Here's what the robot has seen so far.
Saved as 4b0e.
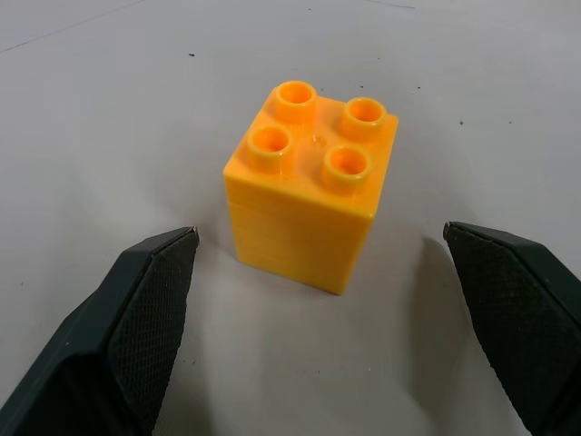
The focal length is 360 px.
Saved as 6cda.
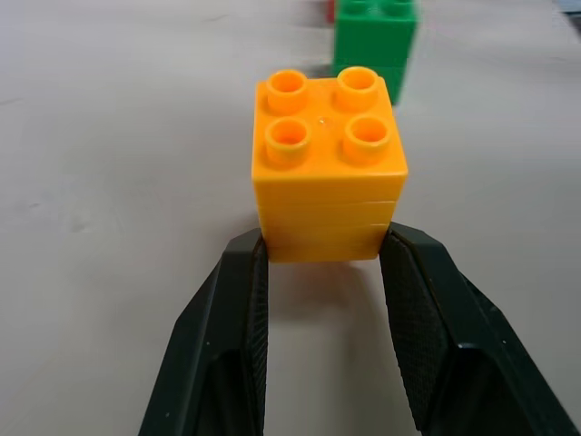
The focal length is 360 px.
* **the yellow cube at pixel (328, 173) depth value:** 77 mm
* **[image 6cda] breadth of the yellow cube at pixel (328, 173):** 34 mm
